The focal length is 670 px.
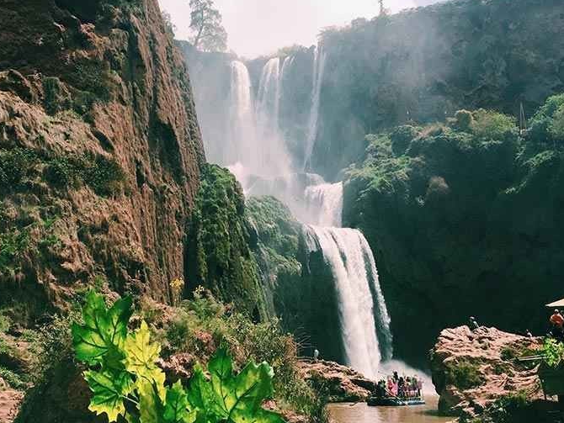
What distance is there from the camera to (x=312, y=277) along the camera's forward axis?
1779 inches

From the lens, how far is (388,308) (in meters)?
49.2

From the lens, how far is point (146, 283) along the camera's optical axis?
2848 cm

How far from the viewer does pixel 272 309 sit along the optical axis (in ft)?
140

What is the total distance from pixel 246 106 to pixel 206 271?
3527cm

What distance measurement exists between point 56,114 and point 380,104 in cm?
3987

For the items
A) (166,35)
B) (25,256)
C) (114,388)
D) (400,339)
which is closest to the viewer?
(114,388)

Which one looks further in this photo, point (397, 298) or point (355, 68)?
point (355, 68)

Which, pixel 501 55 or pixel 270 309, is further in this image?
pixel 501 55

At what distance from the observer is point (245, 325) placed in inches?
629

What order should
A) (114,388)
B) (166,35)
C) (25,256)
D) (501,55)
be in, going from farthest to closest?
(501,55) → (166,35) → (25,256) → (114,388)

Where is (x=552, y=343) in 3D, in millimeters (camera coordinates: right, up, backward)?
(6918, -3374, -17584)

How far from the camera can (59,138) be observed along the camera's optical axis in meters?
27.3

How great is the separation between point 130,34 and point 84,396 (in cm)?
2513

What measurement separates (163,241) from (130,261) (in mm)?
4855

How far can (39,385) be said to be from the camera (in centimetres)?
1211

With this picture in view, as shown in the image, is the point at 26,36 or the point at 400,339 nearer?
the point at 26,36

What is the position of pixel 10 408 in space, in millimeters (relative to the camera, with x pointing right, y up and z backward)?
(-7045, -5109, -17434)

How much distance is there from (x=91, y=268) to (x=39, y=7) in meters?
12.0

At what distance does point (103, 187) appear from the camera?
28177 mm

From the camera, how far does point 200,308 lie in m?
16.4

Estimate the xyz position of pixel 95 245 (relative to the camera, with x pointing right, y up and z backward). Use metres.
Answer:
(-7.41, -1.37, -26.58)

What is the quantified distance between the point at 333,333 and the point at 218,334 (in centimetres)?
3146
